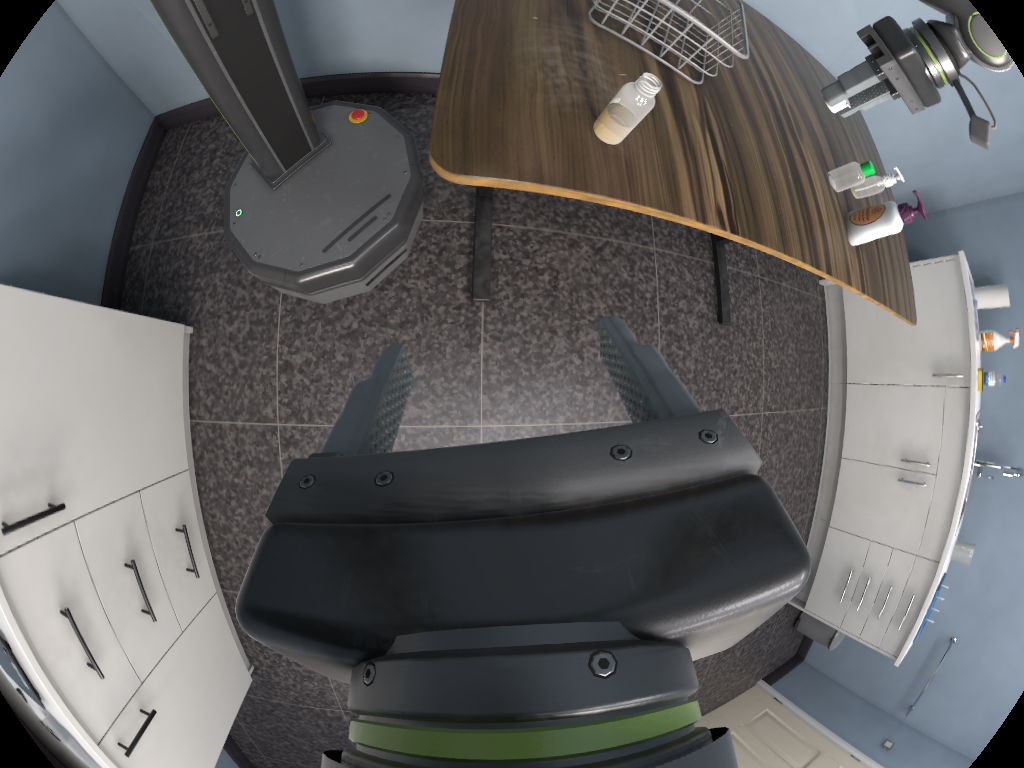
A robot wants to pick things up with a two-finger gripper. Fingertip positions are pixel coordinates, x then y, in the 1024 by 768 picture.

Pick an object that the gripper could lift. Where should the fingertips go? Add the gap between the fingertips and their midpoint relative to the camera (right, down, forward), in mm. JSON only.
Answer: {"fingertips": [[587, 112], [632, 146]], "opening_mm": 53, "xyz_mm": [92, -239, 270]}

